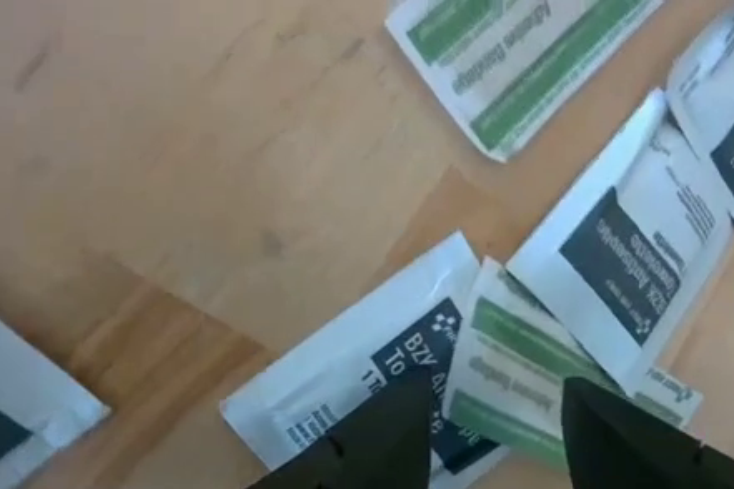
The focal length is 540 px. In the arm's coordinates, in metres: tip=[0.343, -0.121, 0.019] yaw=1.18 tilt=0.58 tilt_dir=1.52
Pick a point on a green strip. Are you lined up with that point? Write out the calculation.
Green strip: pixel (496, 122)
Going straight down, the gripper lands at: (471, 387)
Gap right in the image ≈ 0.004 m
Gap up in the image ≈ 0.055 m
Image right, in the arm's axes = (cos(yaw), sin(yaw)) = (cos(1.18), sin(1.18)) = (0.381, 0.925)
Image up, in the arm's axes = (-sin(yaw), cos(yaw)) = (-0.925, 0.381)
Move = gap right × image right + gap up × image up = 0.004 × (0.381, 0.925) + 0.055 × (-0.925, 0.381) = (-0.049, 0.025) m
Target = tip + move = (0.343, -0.121) + (-0.049, 0.025) = (0.294, -0.096) m
Length of the move = √((-0.049)² + 0.025²) = 0.055 m
Lined up (within 0.02 m)? 0.055 ≥ 0.02, so no
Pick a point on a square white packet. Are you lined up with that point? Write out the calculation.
Square white packet: pixel (614, 263)
Going straight down, the gripper lands at: (471, 387)
Gap right in the image ≈ 0.039 m
Gap up in the image ≈ 0.025 m
Image right, in the arm's axes = (cos(yaw), sin(yaw)) = (cos(1.18), sin(1.18)) = (0.381, 0.925)
Image up, in the arm's axes = (-sin(yaw), cos(yaw)) = (-0.925, 0.381)
Move = gap right × image right + gap up × image up = 0.039 × (0.381, 0.925) + 0.025 × (-0.925, 0.381) = (-0.008, 0.046) m
Target = tip + move = (0.343, -0.121) + (-0.008, 0.046) = (0.335, -0.075) m
Length of the move = √((-0.008)² + 0.046²) = 0.047 m
Lined up (within 0.02 m)? 0.047 ≥ 0.02, so no
